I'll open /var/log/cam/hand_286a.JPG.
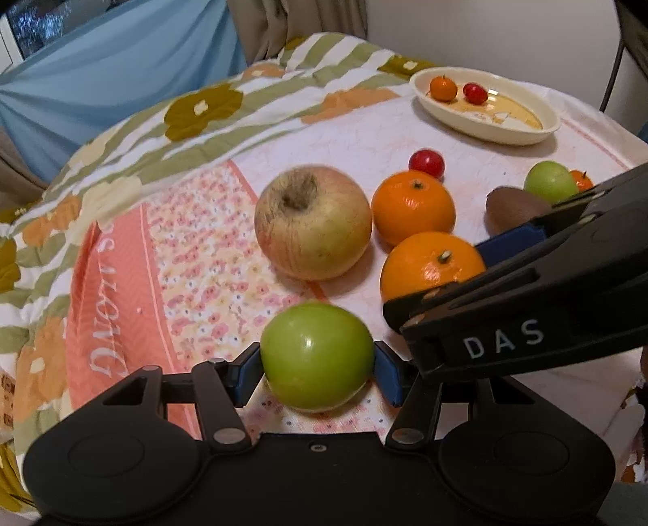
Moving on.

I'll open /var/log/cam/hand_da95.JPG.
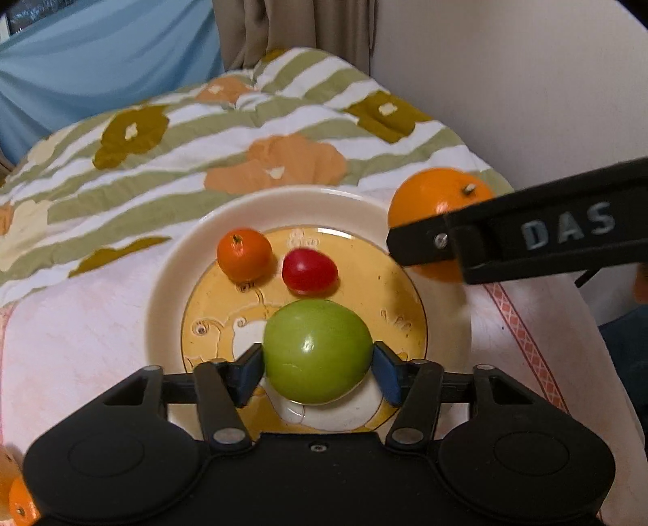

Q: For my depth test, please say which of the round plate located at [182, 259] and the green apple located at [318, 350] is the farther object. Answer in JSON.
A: {"value": "round plate"}
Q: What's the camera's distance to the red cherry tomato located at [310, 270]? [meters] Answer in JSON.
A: {"value_m": 0.192}
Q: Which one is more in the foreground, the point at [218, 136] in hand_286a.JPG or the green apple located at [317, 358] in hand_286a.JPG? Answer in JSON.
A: {"value": "green apple located at [317, 358] in hand_286a.JPG"}
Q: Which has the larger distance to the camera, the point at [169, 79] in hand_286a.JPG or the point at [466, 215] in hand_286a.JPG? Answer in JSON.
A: {"value": "point at [169, 79] in hand_286a.JPG"}
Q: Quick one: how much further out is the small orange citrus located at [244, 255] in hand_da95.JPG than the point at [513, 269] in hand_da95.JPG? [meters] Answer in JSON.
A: {"value_m": 0.132}
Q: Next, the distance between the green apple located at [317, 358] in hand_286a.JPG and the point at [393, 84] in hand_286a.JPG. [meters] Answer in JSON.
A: {"value_m": 0.880}
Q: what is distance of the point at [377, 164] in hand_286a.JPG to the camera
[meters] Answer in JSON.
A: {"value_m": 0.270}
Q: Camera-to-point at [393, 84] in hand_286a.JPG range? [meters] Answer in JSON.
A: {"value_m": 0.725}
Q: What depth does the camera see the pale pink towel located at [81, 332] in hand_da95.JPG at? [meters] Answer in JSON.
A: {"value_m": 0.192}
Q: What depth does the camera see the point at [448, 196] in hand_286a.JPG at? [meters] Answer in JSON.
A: {"value_m": 0.188}
